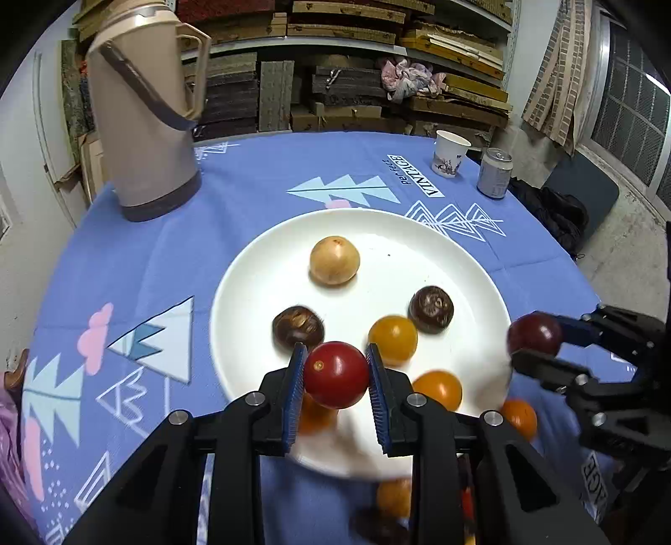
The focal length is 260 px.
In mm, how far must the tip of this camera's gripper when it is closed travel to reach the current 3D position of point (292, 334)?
62

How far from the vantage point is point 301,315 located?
0.19m

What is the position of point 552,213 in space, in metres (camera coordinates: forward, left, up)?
(0.805, -0.951, 0.319)

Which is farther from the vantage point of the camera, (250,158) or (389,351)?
(250,158)

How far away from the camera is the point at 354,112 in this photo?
1123 millimetres

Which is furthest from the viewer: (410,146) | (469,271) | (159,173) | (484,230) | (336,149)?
(410,146)

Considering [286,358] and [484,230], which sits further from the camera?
[484,230]

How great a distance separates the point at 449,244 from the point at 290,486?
0.890 ft

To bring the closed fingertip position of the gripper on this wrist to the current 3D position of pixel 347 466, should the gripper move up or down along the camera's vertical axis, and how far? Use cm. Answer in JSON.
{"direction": "down", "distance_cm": 7.4}

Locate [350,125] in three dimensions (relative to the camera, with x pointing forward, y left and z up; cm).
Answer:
(116.9, -7.3, 84.1)

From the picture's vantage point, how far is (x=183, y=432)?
57 millimetres

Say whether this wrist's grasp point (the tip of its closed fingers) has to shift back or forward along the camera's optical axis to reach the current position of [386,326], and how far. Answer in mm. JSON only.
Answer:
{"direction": "forward", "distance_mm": 53}

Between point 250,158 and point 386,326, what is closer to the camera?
point 386,326

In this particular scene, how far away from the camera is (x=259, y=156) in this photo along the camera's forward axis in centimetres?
43.7

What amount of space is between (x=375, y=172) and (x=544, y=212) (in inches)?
37.97

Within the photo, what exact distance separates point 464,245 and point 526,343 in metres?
0.23

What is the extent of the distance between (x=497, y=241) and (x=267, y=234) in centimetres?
32.4

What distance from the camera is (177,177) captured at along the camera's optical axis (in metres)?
0.31

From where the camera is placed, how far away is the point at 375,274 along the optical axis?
0.26 m

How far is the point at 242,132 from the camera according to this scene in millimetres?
1103

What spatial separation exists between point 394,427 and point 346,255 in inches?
6.76

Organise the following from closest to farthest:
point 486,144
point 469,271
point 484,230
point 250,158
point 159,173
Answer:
point 469,271 → point 159,173 → point 484,230 → point 250,158 → point 486,144

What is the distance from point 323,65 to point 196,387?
1.40m

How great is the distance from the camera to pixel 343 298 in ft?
0.78

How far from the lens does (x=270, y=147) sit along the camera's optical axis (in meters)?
0.47

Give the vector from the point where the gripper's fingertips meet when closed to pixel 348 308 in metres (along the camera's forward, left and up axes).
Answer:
(0.100, -0.011, 0.014)

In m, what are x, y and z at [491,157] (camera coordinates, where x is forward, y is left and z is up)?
(0.377, -0.290, 0.240)
